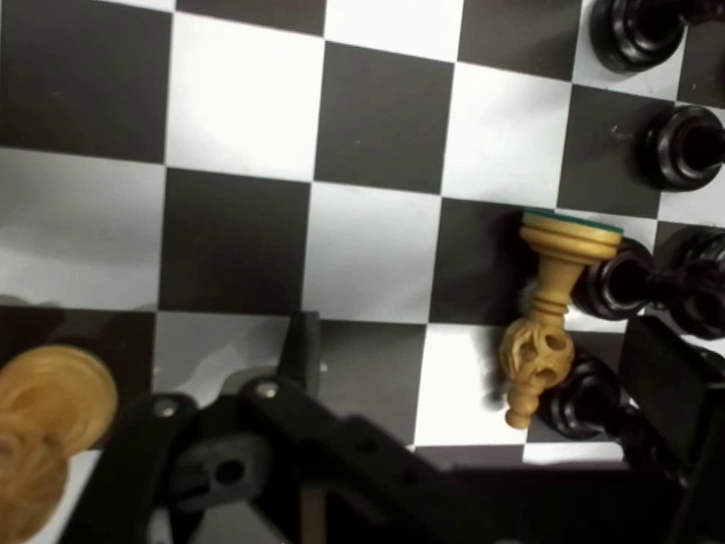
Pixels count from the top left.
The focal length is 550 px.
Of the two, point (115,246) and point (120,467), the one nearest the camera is point (120,467).
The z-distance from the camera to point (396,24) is 0.158 metres.
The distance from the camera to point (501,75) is 0.168 metres.
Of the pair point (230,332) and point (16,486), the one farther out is point (230,332).
